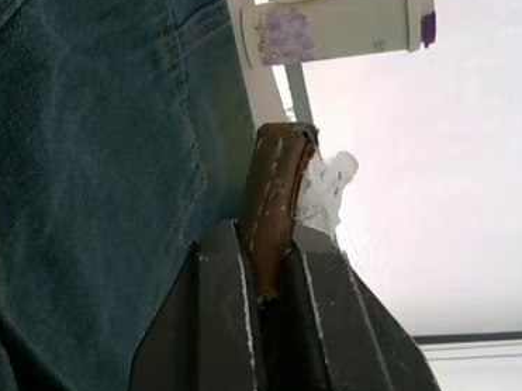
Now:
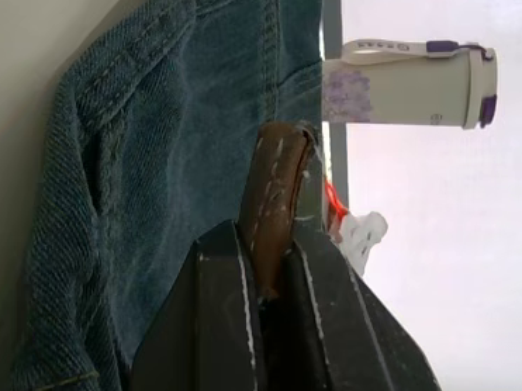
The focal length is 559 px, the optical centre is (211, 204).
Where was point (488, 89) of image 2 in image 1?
[426, 7]
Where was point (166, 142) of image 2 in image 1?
[38, 98]
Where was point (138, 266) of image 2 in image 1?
[24, 228]
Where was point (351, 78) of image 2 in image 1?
[288, 17]
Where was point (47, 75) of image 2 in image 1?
out of view
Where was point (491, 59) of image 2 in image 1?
out of view
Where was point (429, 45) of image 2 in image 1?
out of view
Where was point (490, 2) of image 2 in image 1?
out of view
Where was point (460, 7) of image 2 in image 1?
out of view
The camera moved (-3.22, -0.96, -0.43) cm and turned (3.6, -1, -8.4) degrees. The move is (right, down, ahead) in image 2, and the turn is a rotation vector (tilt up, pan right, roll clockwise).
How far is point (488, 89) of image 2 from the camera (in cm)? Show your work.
Match in image 1: (426, 7)
Lens distortion: small
With the camera's turn undone = (426, 7) rotated by (-3.6, 1, 8.4) degrees = (457, 78)
Disparity in x = 457 - 488 = -31 px
Pixels from centre = 457 - 211 = 246 px
Depth = (focal length · move right - pixels from centre · move ahead) / disparity = (559 · (-3.22) - 246 · (-0.43)) / (-31) = (-1799.98 - (-105.78)) / (-31) = -1694.2 / (-31) = 54.7 cm
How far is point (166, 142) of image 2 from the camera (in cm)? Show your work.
Match in image 1: (38, 98)
Lens distortion: small
With the camera's turn undone = (38, 98) rotated by (-3.6, 1, 8.4) degrees = (65, 111)
Disparity in x = 65 - 166 = -101 px
Pixels from centre = 65 - 211 = -146 px
Depth = (focal length · move right - pixels from centre · move ahead) / disparity = (559 · (-3.22) - (-146) · (-0.43)) / (-101) = (-1799.98 - 62.78) / (-101) = -1862.76 / (-101) = 18.4 cm
